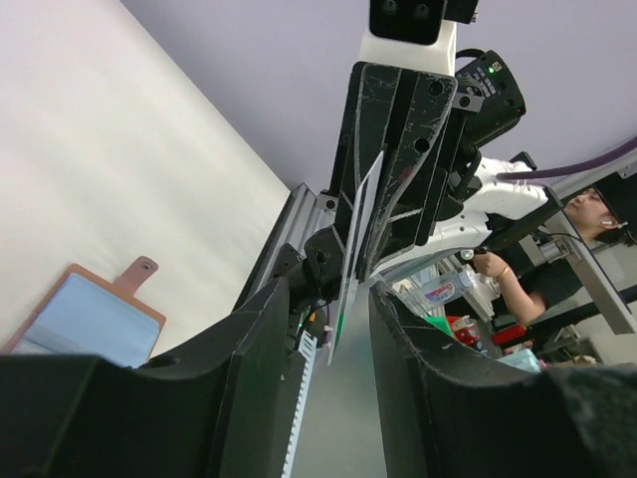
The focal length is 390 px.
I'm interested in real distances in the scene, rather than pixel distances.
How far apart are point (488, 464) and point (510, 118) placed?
0.957ft

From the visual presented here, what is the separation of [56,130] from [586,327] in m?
5.14

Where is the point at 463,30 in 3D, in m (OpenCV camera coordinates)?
(0.225, -0.337, 0.621)

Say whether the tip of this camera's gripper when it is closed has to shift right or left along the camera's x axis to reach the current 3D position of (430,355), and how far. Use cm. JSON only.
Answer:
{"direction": "right", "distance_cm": 2.1}

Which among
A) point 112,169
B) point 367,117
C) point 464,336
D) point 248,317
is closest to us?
point 248,317

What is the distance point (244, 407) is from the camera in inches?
3.06

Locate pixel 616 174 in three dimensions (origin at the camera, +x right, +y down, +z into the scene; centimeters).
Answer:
(62.1, -13.8, 81.4)

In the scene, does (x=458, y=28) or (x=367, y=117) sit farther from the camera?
(x=458, y=28)

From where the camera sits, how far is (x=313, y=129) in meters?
0.76

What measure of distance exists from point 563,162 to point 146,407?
849 millimetres

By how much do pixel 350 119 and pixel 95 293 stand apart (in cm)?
28.2

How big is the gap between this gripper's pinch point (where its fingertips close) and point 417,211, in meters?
0.11

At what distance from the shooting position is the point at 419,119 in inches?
8.19

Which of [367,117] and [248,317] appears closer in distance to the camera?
[248,317]

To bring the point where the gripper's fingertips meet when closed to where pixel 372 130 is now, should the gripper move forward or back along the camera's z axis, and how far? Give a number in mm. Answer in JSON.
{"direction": "forward", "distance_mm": 61}

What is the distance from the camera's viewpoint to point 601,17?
23.25 inches

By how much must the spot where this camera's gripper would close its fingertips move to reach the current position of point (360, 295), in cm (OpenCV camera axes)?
(7.4, 9.2, 63.1)

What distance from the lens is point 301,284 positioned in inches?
21.02

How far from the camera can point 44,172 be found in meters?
0.38

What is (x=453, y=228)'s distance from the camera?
515 millimetres

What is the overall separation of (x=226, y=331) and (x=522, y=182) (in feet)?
1.52

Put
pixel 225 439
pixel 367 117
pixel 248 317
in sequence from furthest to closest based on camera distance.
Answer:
pixel 367 117, pixel 248 317, pixel 225 439

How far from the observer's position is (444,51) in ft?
0.72

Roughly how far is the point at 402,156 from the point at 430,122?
0.03 meters

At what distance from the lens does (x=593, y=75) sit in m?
0.64

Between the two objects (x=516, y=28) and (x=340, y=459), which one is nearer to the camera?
(x=340, y=459)

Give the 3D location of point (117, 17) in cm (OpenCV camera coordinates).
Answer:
(-32.1, -34.7, 60.0)
